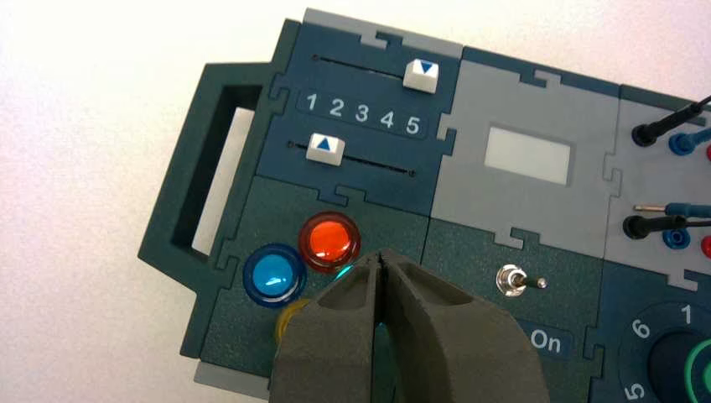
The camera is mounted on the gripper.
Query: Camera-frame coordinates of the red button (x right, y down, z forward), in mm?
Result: (-13, 19, 188)
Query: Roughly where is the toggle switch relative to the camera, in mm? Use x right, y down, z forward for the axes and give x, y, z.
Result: (84, 41, 191)
